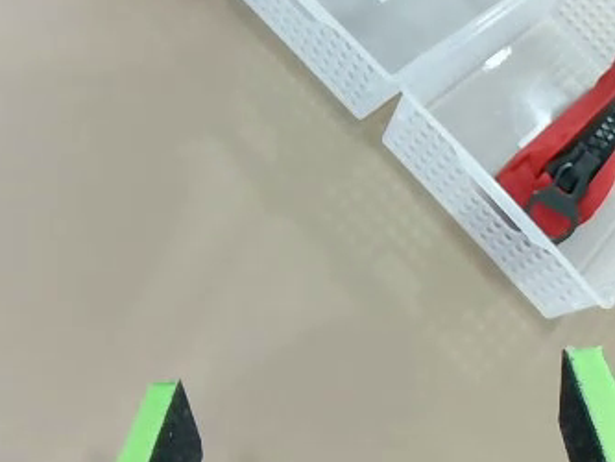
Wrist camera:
spatial distance the red pouch located at (591,128) to the whole table located at (104,220):
0.351 m
the whole table located at (104,220) depth value:
0.436 m
more remote of pixel (394,279) and pixel (564,52):
Pixel (564,52)
